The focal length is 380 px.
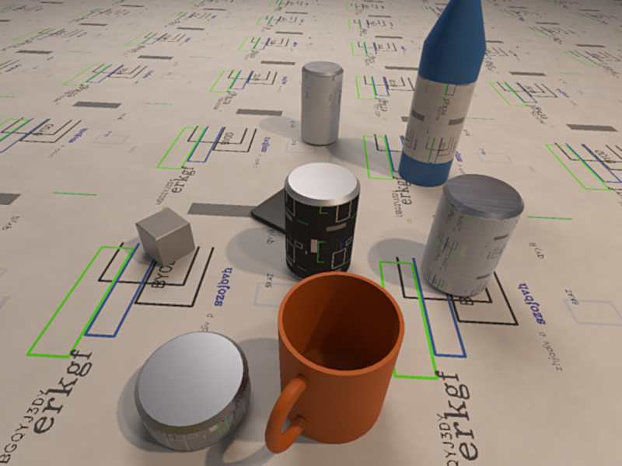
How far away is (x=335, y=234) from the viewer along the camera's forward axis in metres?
0.37

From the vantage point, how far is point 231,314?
380 mm

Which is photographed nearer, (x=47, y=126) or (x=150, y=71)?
(x=47, y=126)

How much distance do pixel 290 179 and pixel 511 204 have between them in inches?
8.03

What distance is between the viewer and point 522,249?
0.47 metres

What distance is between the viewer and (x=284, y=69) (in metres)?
0.97

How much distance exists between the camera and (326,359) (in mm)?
341

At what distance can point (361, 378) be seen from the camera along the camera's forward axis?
23.2 cm

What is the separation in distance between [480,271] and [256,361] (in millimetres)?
231

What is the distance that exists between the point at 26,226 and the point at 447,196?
49.4cm

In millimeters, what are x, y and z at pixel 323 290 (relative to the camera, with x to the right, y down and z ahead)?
(10, 45, 300)

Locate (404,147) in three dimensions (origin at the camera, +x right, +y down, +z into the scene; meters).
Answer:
(0.137, -0.125, 0.564)

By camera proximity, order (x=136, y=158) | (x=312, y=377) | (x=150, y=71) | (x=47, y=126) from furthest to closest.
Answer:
(x=150, y=71)
(x=47, y=126)
(x=136, y=158)
(x=312, y=377)

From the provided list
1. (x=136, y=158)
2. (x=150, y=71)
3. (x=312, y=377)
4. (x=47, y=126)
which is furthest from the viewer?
(x=150, y=71)

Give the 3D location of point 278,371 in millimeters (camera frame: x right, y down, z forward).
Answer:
(-28, 121, 335)

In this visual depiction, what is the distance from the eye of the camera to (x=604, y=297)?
41.2cm

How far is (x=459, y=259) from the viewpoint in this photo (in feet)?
1.23

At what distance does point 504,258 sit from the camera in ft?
1.49

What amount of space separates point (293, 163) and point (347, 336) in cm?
34.6

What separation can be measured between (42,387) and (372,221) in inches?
15.01

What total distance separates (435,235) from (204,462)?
28.3cm

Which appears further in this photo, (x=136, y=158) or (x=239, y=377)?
(x=136, y=158)

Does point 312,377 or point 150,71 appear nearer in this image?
point 312,377
